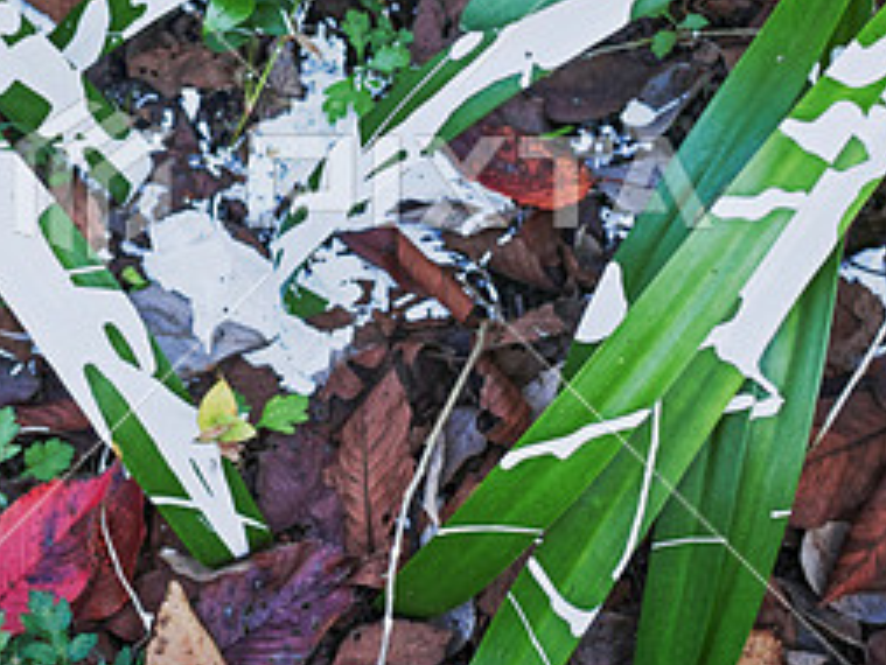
[request] For my lab report, what is the width of the brown dead leaf at (372,467), in cm?
[reply] 3.2 centimeters.
[request] The brown dead leaf at (372,467) from the red leaf at (54,551), distance, in cm?
[reply] 13.4 centimeters.
[request] What is the distance between the camera and the clump of green leaves at (50,663), in cm?
[reply] 70.4 centimeters.
